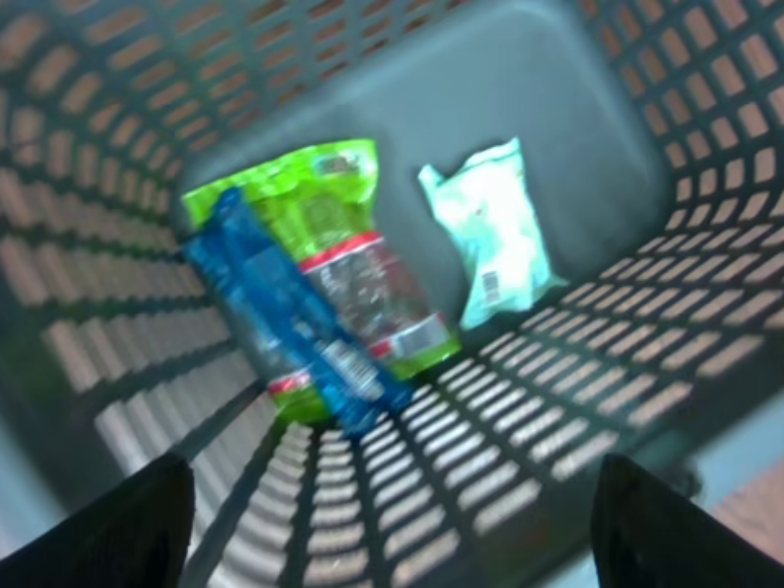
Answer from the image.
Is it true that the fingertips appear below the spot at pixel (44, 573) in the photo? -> No
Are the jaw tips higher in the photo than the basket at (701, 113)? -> No
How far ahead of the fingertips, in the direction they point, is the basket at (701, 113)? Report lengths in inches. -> 12.5 in
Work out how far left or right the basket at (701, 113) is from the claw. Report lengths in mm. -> Right: 220 mm
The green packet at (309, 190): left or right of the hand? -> Left
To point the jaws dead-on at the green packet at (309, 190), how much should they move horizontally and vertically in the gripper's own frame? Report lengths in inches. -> Left: 2.2 in, down: 1.1 in
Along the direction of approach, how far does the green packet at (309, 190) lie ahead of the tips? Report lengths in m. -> 0.304 m
